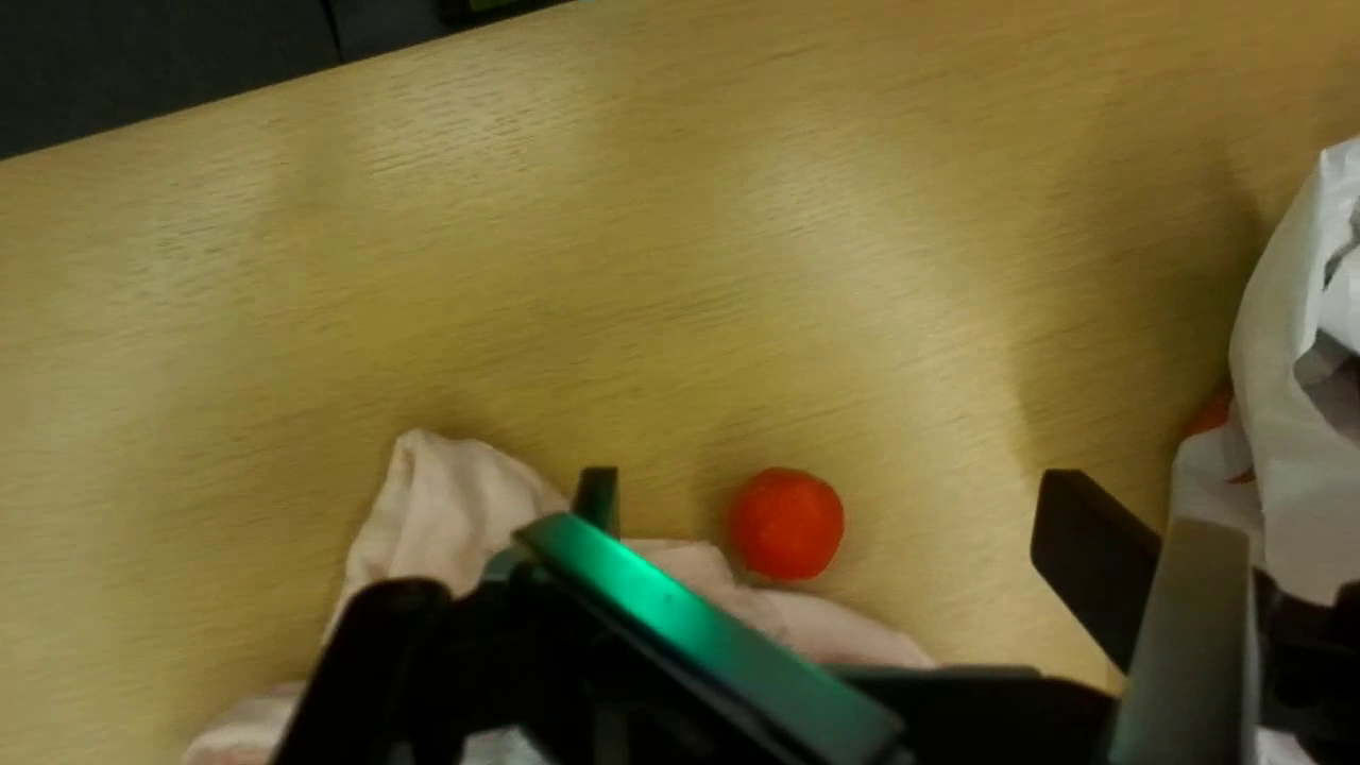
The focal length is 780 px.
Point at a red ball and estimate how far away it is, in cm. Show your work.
Location: (786, 519)
Endpoints: (733, 502), (837, 545)
Size in the image = √((837 − 733)² + (545 − 502)²) = 113 px
Actual size ≈ 4.6 cm
Depth = focal length × actual size ÷ size in the image = 780 × 4.6 ÷ 113 = 31.8 cm
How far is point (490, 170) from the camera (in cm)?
34.5
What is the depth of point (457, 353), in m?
0.342
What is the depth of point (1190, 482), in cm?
33.5
